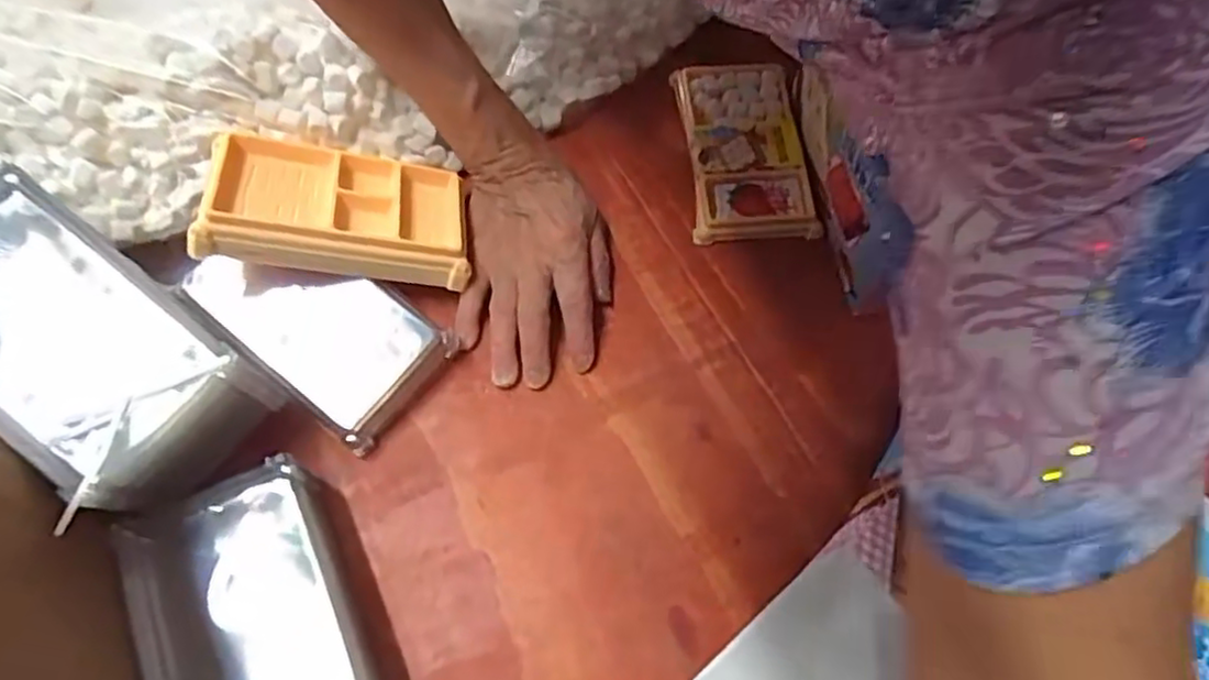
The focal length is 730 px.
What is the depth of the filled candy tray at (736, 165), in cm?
47.8
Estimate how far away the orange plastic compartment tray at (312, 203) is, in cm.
40.8
